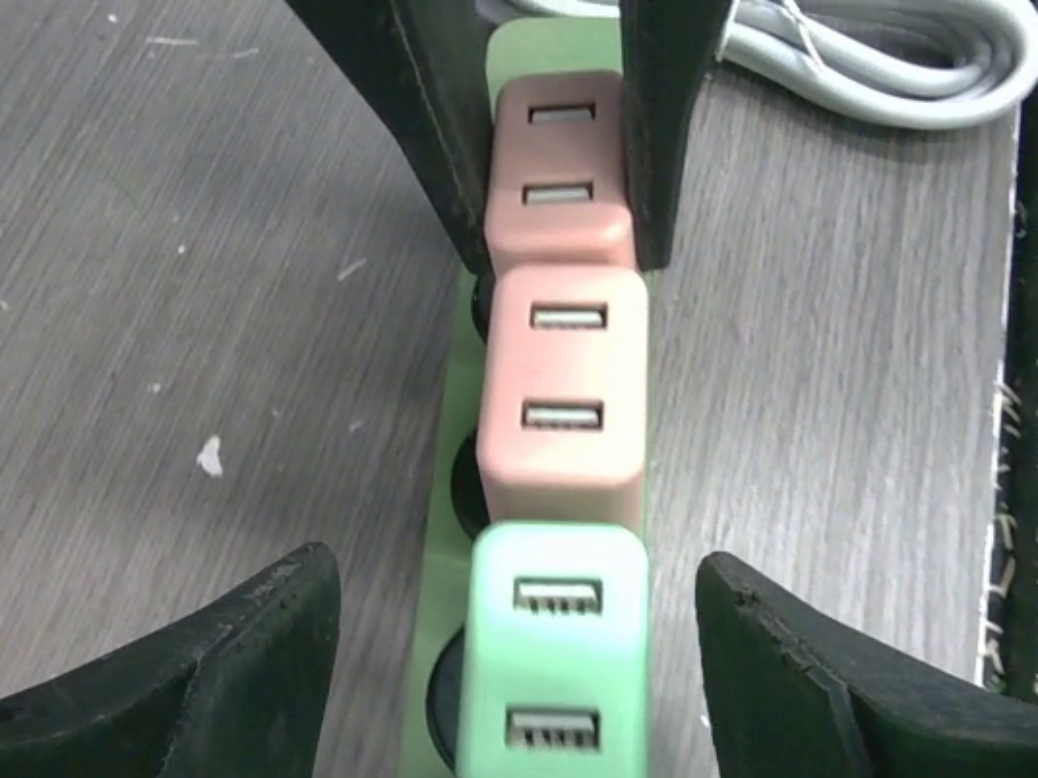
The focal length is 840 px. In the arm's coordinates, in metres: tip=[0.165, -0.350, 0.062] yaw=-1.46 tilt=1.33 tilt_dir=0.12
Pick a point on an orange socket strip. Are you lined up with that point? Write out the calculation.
Orange socket strip: pixel (568, 353)
Where the gripper would land if it went straight down: (516, 569)
Gap right in the picture ~ 0.010 m
Gap up in the picture ~ 0.024 m
Picture right, in the arm's axes = (cos(yaw), sin(yaw)) = (cos(-1.46), sin(-1.46)) = (0.111, -0.994)
Picture up, in the arm's axes = (-sin(yaw), cos(yaw)) = (0.994, 0.111)
Move = gap right * picture right + gap up * picture up = 0.010 * (0.111, -0.994) + 0.024 * (0.994, 0.111) = (0.025, -0.007) m
New position = tip + move = (0.165, -0.350) + (0.025, -0.007) = (0.190, -0.357) m
Length of the move = sqrt(0.025**2 + (-0.007)**2) = 0.026 m
Lined up (within 0.02 m)? 0.026 >= 0.02, so no
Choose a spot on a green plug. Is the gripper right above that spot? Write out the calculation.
Green plug: pixel (556, 647)
Where the gripper would land if it went straight down: (516, 569)
Gap right in the picture ~ 0.008 m
Gap up in the picture ~ -0.022 m
Picture right, in the arm's axes = (cos(yaw), sin(yaw)) = (cos(-1.46), sin(-1.46)) = (0.111, -0.994)
Picture up, in the arm's axes = (-sin(yaw), cos(yaw)) = (0.994, 0.111)
Move = gap right * picture right + gap up * picture up = 0.008 * (0.111, -0.994) + (-0.022) * (0.994, 0.111) = (-0.021, -0.010) m
New position = tip + move = (0.165, -0.350) + (-0.021, -0.010) = (0.144, -0.360) m
Length of the move = sqrt((-0.021)**2 + (-0.010)**2) = 0.023 m
Lined up (within 0.02 m)? 0.023 >= 0.02, so no
